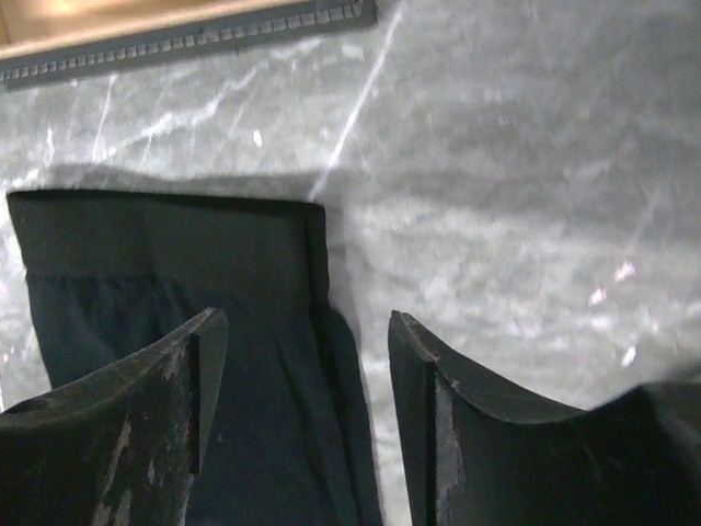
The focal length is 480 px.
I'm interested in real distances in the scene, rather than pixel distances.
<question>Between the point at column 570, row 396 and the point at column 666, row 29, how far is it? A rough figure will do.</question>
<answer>Around 6 in.</answer>
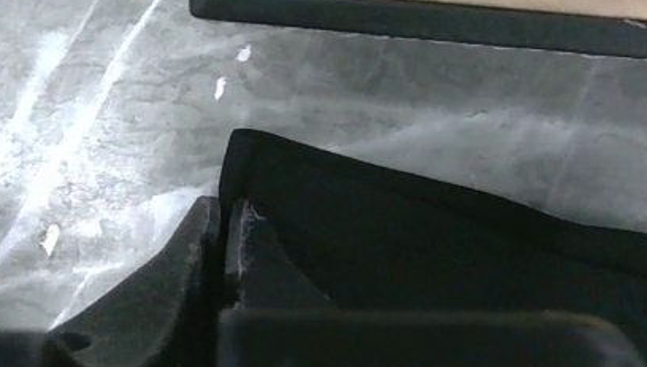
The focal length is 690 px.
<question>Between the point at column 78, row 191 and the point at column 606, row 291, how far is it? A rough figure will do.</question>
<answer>Around 5 in.</answer>
